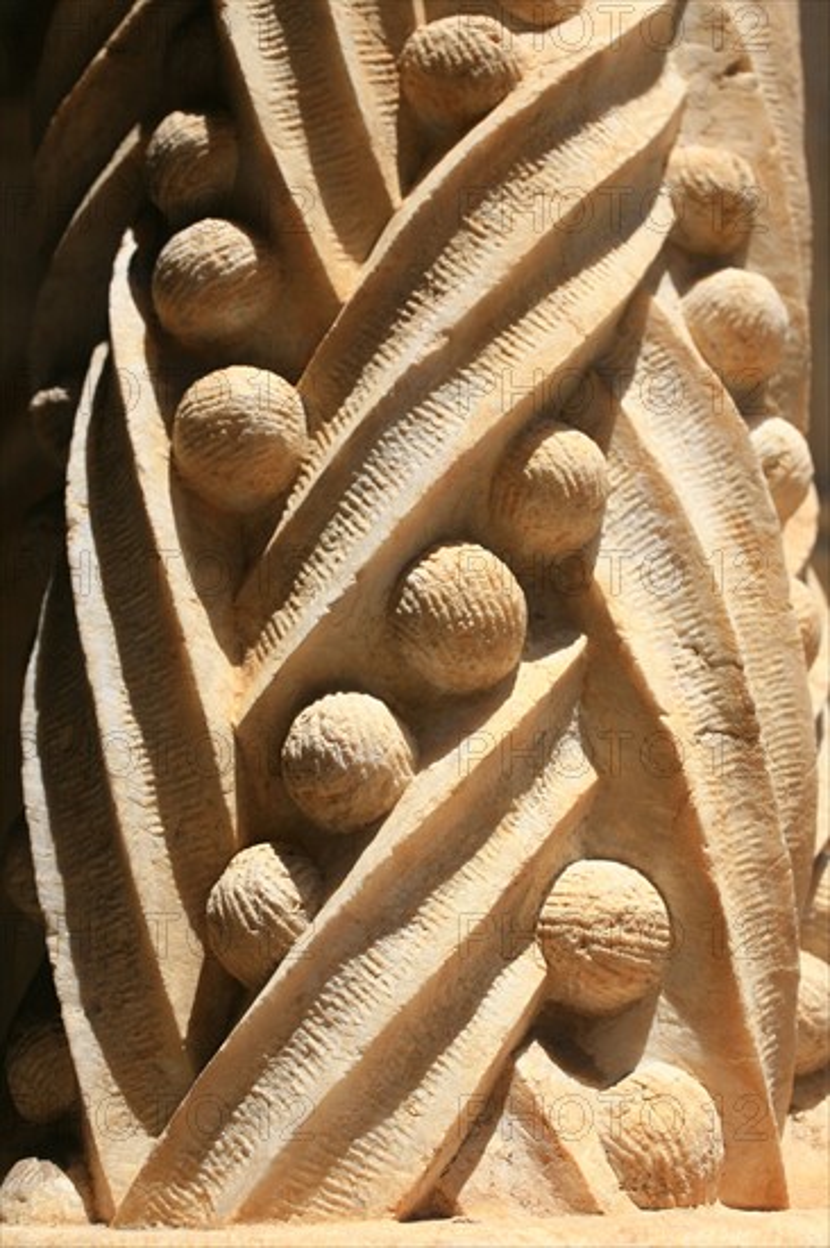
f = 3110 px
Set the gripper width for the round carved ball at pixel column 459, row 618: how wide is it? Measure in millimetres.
For the round carved ball at pixel column 459, row 618, the width is 44 mm.

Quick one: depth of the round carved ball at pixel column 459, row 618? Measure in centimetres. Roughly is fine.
The depth of the round carved ball at pixel column 459, row 618 is 93 cm.

